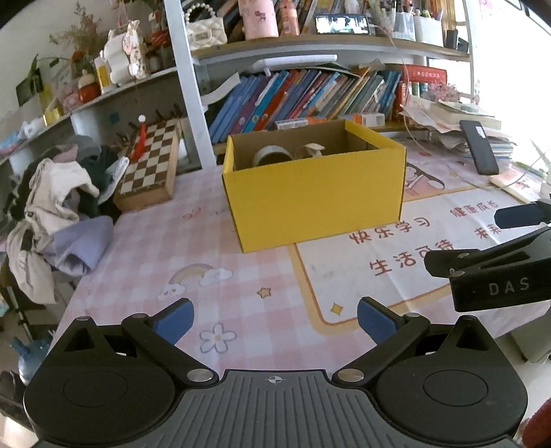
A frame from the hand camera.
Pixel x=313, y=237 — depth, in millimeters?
353 millimeters.
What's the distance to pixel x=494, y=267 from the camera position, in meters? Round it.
0.08 meters.
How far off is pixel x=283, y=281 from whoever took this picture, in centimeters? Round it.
30 centimeters.
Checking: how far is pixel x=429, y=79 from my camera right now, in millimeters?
673 millimeters.
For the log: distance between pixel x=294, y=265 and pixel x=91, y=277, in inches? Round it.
14 inches.
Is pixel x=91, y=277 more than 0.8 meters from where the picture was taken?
No.
